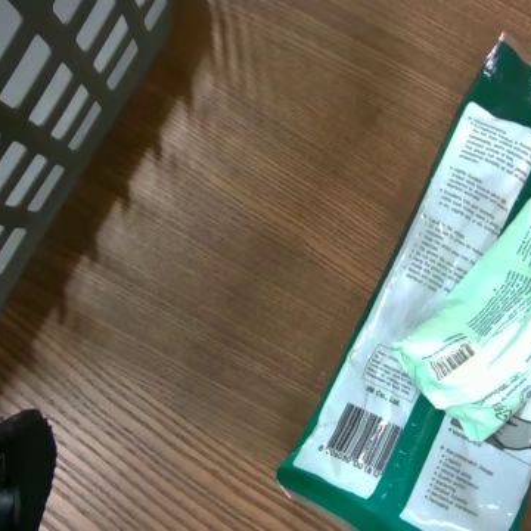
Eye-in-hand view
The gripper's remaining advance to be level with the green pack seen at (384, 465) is 12.2 centimeters.
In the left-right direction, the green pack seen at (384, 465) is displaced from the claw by 4.5 centimeters right.
